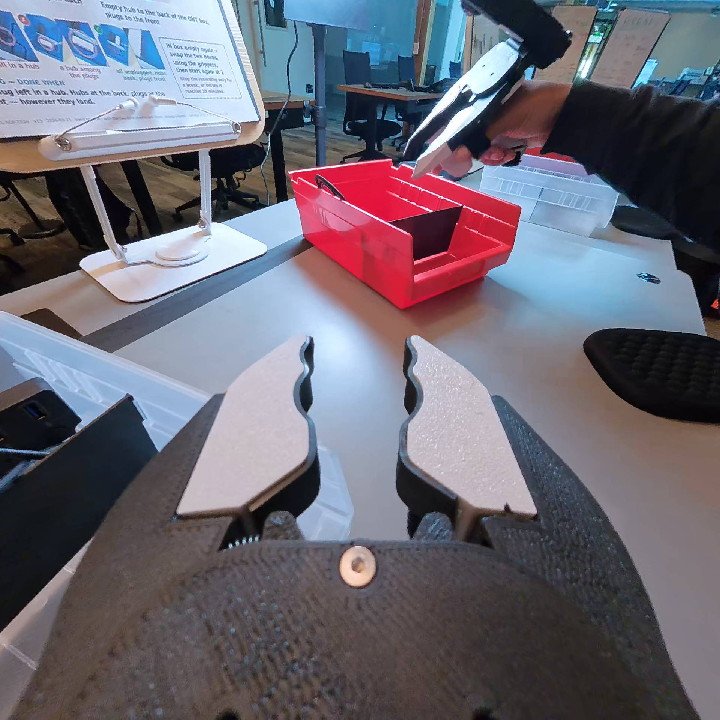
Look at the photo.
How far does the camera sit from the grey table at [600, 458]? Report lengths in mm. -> 264 mm.
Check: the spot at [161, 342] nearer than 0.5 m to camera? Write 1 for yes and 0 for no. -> 1
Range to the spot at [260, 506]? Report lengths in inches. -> 2.5 in.
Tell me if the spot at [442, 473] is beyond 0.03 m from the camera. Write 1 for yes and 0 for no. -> 1
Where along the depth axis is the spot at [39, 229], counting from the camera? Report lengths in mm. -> 1941 mm.
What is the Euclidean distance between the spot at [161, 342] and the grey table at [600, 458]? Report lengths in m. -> 0.446 m.
